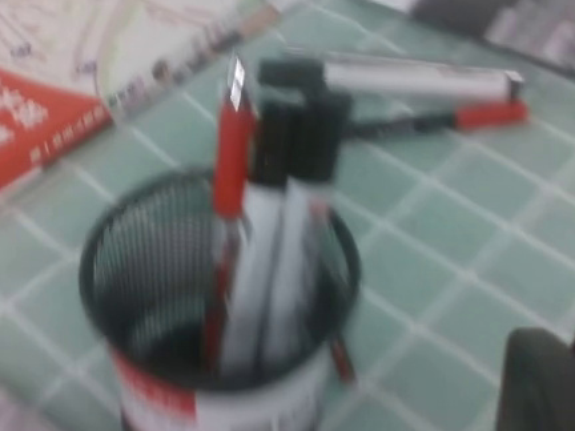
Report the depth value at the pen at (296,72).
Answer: about 18.7 in
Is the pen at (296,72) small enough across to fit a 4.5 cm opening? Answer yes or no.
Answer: yes
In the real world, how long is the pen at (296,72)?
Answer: about 6.1 in
